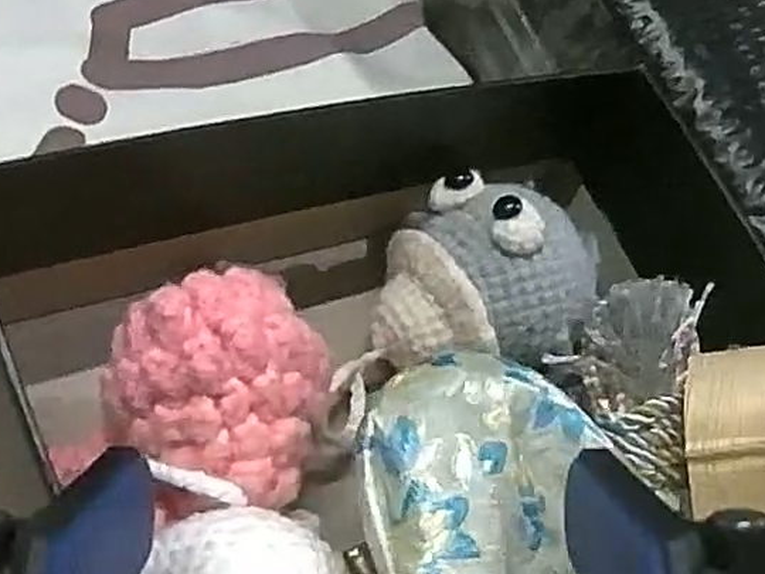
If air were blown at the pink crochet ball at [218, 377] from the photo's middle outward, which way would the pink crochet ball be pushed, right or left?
left
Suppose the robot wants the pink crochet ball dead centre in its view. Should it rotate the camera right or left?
left
